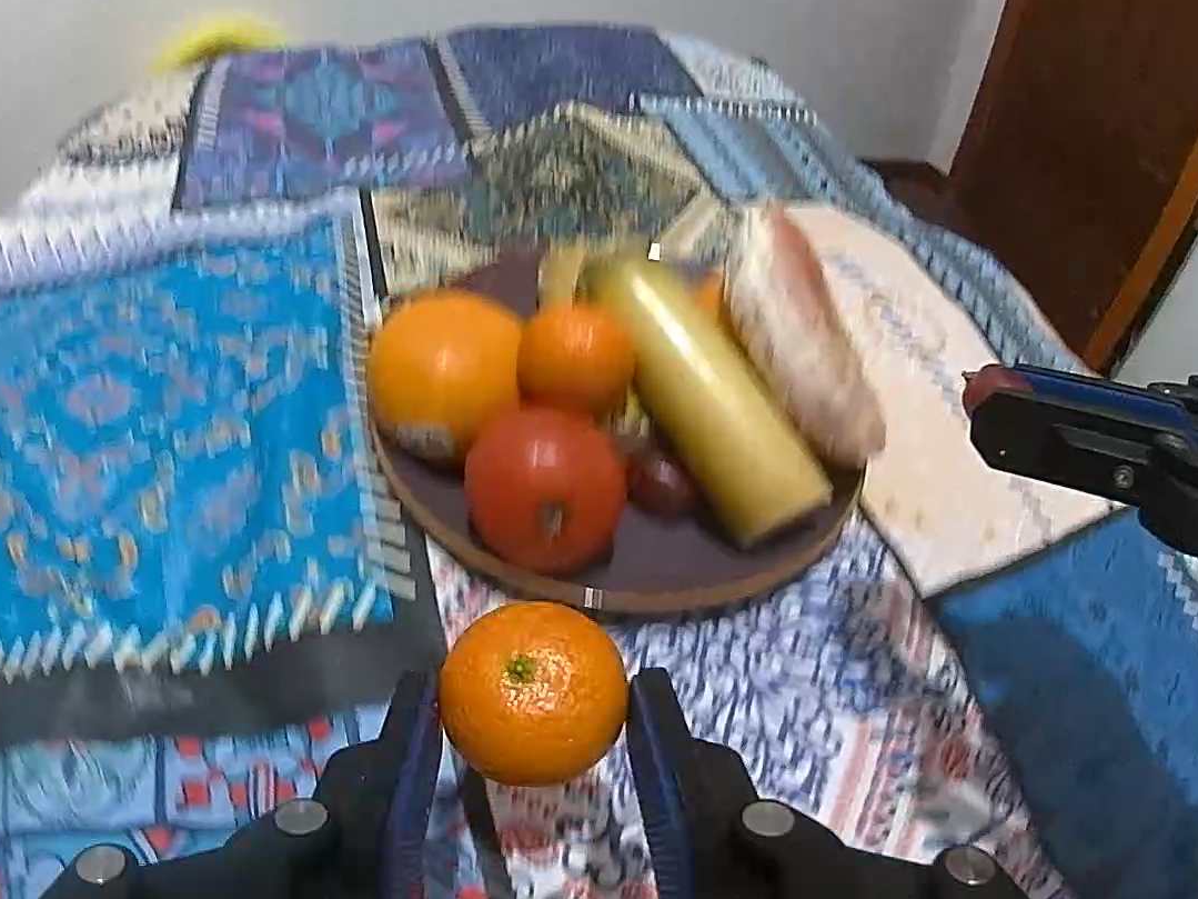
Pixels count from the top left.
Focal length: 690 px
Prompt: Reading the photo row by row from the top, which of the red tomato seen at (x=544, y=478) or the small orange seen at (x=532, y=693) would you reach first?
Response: The red tomato

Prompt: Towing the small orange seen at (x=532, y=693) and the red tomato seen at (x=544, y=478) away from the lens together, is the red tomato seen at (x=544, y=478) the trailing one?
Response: No

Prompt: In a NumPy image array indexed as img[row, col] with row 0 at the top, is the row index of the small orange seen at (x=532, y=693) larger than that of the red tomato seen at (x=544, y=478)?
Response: Yes

